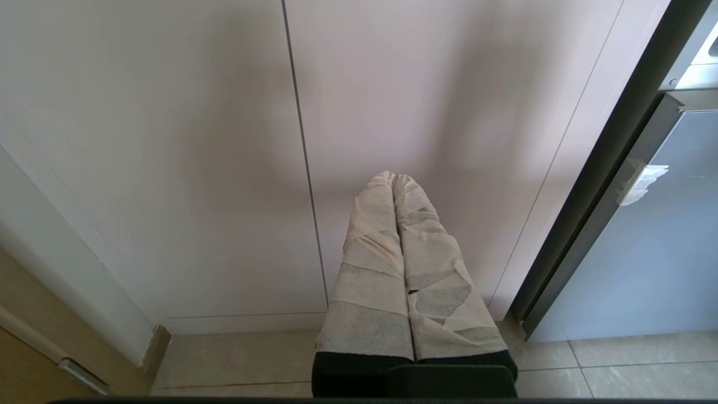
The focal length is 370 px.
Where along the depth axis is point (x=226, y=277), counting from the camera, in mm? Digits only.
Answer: 875
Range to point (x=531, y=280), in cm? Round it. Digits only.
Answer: 100
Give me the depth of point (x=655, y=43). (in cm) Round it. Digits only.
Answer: 57
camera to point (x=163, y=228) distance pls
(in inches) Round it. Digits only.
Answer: 29
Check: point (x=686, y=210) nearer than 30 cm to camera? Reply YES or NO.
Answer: NO
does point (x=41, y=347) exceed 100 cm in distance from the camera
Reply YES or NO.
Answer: NO
